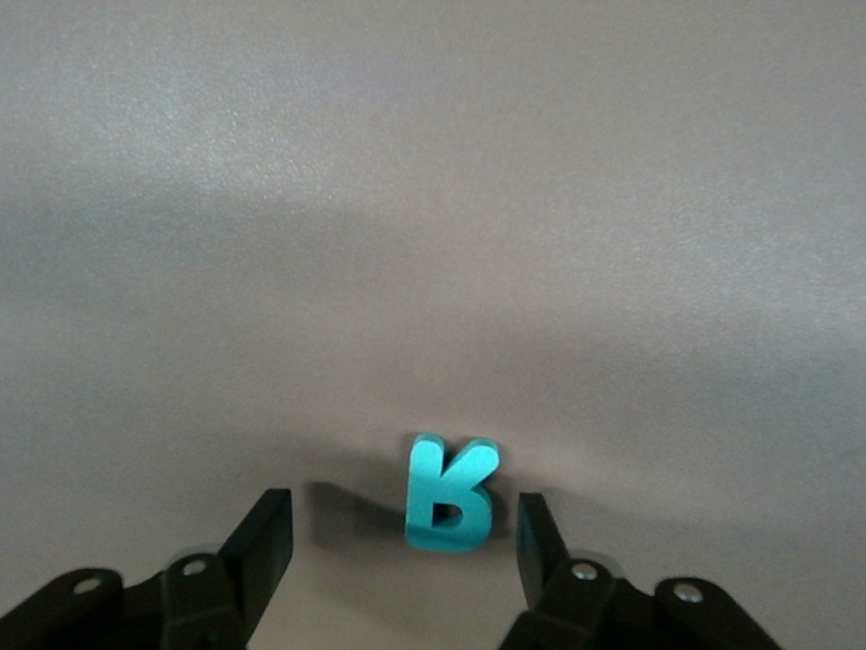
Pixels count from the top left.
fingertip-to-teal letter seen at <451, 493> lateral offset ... Right 1.4 cm.
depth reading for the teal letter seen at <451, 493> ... 15.0 cm.
